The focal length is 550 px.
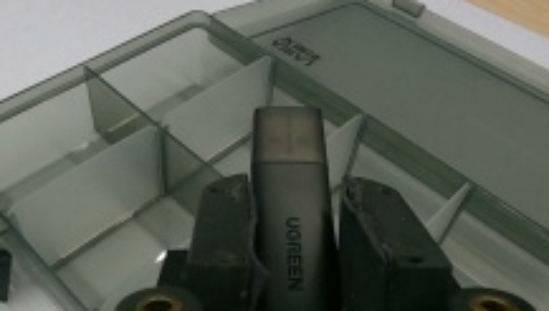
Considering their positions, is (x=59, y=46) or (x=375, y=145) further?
(x=59, y=46)

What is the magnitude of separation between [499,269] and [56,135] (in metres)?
0.190

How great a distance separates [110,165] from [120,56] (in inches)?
2.42

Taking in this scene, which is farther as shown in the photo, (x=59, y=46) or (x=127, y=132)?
(x=59, y=46)

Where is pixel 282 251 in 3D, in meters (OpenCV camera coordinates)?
(0.001, 0.016, 0.089)

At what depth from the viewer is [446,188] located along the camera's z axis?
21.0 centimetres

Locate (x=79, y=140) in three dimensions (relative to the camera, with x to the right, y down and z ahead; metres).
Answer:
(-0.087, -0.007, 0.243)

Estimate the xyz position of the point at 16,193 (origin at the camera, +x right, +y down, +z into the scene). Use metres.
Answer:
(-0.107, 0.016, 0.223)

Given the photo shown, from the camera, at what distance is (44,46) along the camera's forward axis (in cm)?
29.8

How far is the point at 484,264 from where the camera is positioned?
223 mm

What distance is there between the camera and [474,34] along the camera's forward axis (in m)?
0.325

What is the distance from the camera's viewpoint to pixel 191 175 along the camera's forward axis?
0.677ft

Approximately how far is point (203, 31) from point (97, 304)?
13.6 centimetres

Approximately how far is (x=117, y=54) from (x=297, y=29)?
0.117m

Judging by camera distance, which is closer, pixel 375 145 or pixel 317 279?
pixel 317 279

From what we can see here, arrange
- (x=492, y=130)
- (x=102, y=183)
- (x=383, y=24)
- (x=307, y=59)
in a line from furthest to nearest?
(x=383, y=24), (x=307, y=59), (x=492, y=130), (x=102, y=183)

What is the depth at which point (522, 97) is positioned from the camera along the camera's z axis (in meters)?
0.300

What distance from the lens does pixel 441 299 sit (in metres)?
0.072

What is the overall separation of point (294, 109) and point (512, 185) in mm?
183

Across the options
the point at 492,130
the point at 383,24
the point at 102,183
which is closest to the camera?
the point at 102,183

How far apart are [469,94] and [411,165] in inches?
3.95

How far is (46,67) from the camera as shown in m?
0.286

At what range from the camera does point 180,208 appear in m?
0.228
